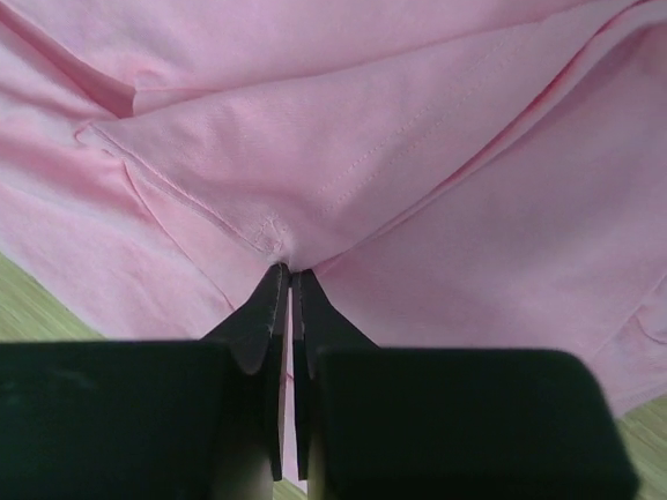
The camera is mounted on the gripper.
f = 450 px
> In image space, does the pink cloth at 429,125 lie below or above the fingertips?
above
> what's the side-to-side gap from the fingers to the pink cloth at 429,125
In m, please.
right: 0.044
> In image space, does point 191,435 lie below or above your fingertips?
below
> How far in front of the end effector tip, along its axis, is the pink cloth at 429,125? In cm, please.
3.4
